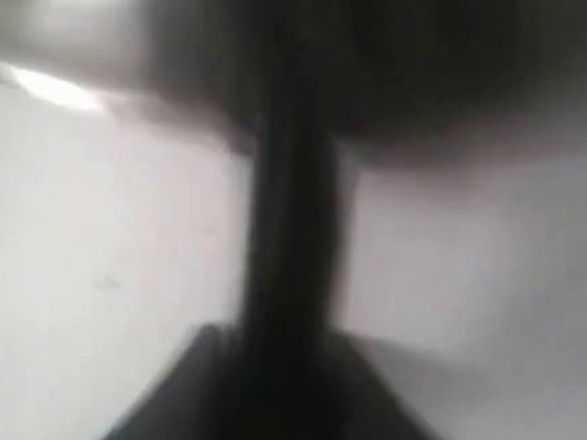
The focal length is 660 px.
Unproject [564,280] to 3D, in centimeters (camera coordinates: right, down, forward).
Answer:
(4.2, 0.9, 10.5)

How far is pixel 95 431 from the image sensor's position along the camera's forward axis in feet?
0.492

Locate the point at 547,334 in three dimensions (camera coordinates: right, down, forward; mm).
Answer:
(42, 19, 110)

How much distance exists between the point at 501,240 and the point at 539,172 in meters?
0.013

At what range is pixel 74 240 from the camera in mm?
128

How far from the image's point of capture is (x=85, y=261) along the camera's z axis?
0.424ft

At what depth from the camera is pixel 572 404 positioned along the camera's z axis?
0.115 metres

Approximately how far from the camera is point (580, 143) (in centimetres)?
9.6

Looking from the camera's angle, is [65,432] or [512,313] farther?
[65,432]

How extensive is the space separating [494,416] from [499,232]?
0.036 meters

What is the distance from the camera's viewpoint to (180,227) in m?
0.120

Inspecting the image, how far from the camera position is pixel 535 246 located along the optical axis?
10.4 cm

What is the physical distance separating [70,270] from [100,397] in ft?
0.104

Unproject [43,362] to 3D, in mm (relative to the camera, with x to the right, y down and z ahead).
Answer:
(-54, 31, 145)

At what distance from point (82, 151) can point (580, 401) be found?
0.096m

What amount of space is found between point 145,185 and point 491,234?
2.35 inches

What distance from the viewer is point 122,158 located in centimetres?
11.7

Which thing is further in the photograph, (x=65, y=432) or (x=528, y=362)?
(x=65, y=432)

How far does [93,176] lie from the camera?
0.120 metres

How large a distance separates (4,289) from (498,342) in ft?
0.322
